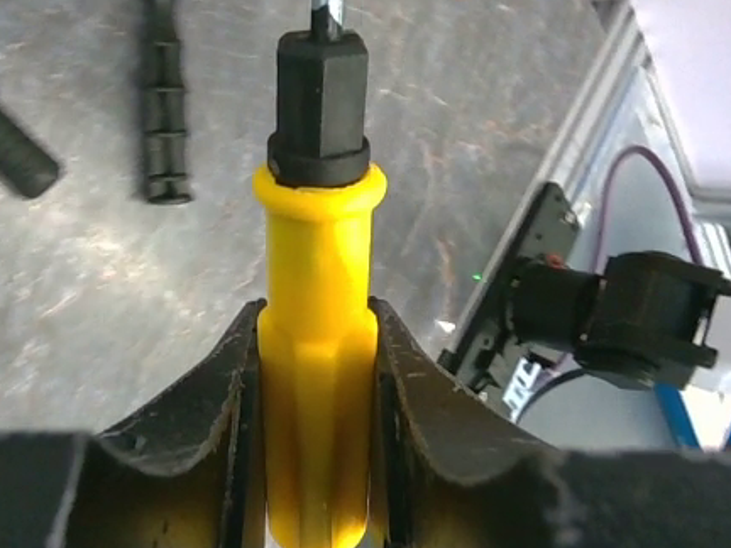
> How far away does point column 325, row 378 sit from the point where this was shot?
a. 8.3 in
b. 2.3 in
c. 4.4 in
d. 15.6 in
c. 4.4 in
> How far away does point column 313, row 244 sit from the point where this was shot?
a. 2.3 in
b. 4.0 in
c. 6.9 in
b. 4.0 in
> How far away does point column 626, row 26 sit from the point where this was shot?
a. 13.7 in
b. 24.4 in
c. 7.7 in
b. 24.4 in
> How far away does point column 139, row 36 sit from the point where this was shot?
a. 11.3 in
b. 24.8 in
a. 11.3 in
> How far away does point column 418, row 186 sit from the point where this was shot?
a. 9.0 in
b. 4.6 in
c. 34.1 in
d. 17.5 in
d. 17.5 in
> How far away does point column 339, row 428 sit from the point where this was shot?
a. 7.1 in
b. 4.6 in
b. 4.6 in
